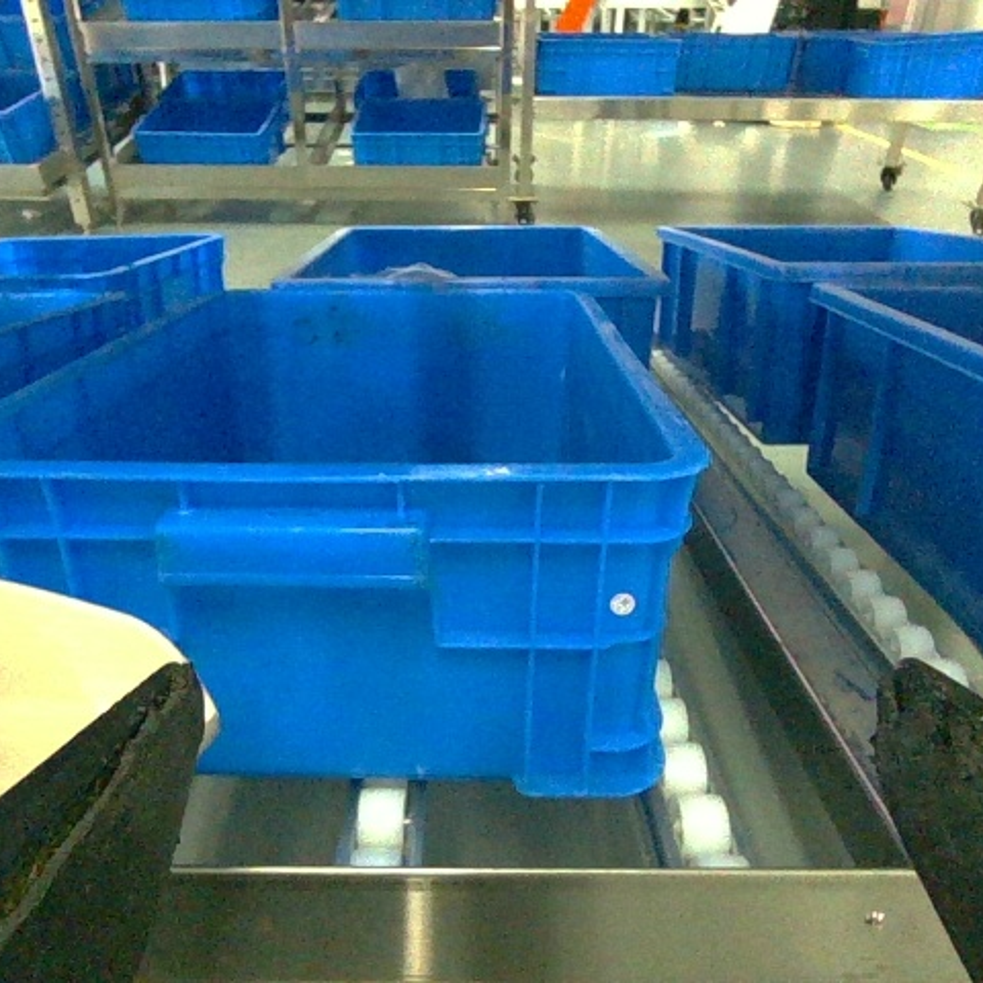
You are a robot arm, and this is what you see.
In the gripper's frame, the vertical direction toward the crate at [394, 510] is down.
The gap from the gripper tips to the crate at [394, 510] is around 8.5 inches.
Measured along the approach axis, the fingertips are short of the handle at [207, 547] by 7.2 inches.
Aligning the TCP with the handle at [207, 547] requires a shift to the left.
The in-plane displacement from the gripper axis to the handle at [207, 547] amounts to 4.2 inches left and 3.8 inches down.
